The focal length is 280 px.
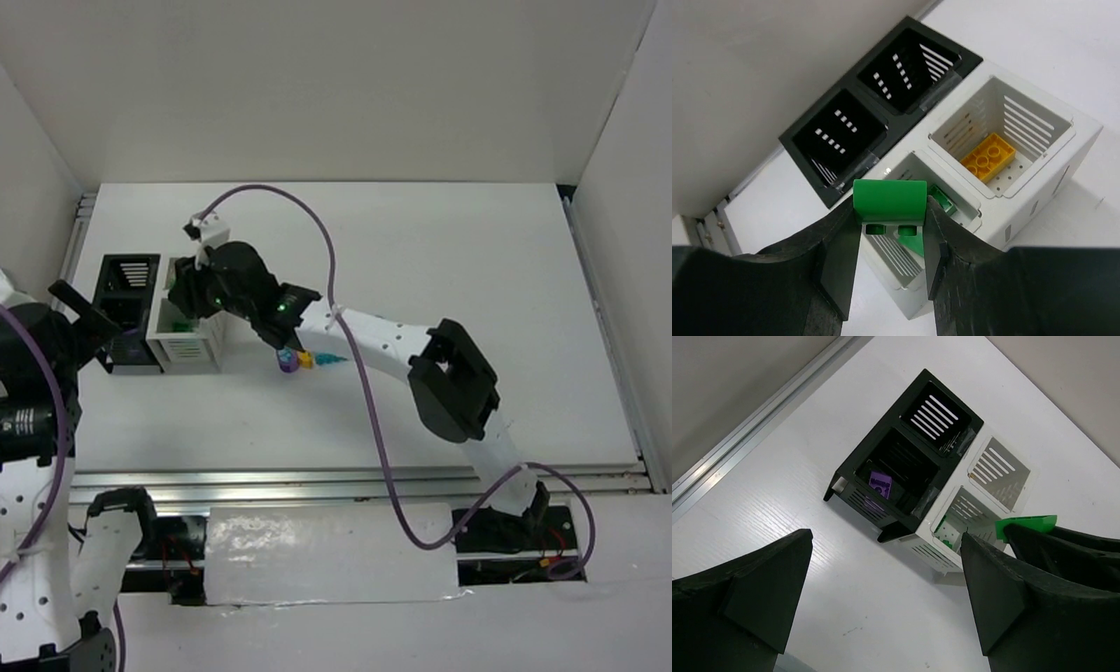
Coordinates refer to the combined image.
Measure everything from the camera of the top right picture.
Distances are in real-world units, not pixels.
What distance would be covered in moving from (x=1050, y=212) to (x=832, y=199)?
0.228 m

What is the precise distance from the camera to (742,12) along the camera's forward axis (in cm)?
34.5

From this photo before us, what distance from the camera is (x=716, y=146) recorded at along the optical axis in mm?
431

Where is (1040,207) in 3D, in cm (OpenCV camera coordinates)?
(13.3, 4.0, 26.3)

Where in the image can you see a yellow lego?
(988, 157)

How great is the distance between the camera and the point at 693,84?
0.359 metres

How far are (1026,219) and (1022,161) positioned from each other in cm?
7.2

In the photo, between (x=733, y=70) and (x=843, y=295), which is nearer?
(x=843, y=295)

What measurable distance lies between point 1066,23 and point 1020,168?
9.06 inches

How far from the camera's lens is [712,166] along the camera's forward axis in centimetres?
44.6

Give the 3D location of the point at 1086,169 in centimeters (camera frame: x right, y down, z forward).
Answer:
(20.1, 0.4, 29.6)

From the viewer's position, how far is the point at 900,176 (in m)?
0.238

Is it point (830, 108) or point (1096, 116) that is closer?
point (830, 108)

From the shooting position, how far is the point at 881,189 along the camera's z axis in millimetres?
123

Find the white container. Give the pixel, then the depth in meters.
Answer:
(1085, 133), 0.187 meters

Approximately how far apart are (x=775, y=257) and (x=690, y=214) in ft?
1.761

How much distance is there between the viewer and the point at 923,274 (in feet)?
0.613

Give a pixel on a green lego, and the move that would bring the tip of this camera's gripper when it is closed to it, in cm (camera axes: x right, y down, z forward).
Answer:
(889, 201), offset (0.0, -0.4, -2.9)

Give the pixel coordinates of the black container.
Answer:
(797, 143)

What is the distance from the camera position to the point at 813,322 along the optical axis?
7.4 cm

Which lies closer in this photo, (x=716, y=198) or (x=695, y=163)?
(x=695, y=163)
